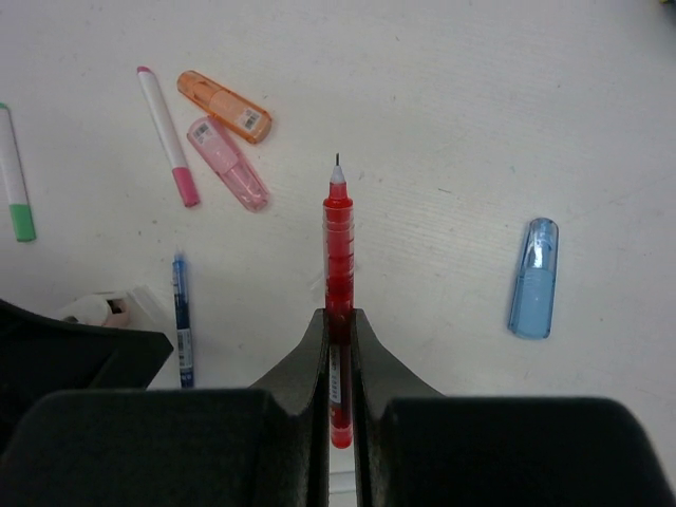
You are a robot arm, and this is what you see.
> How far away from the viewer does the spot at [71, 256] sit? Give it in centimetres. No need to be exact. Say it as you would aloud.
thirty-four centimetres
> Could you check if the spot at [468, 240] is closer to the camera than 10 centimetres?
nope
> What's nearer the camera in this picture, the spot at [19, 161] or the spot at [508, 363]?
the spot at [508, 363]
> What's the depth of the spot at [192, 149] in this frame? Give it in centimetres. No need to be exact. Say it as you would aloud.
thirty-three centimetres
> Say how far the spot at [468, 240] is from the spot at [192, 149]. Give it in centimetres. No need to be exact. Say it as you would aloud.
twenty-three centimetres
> The spot at [640, 413] vs the spot at [165, 85]: is the first one farther from the camera?
nope
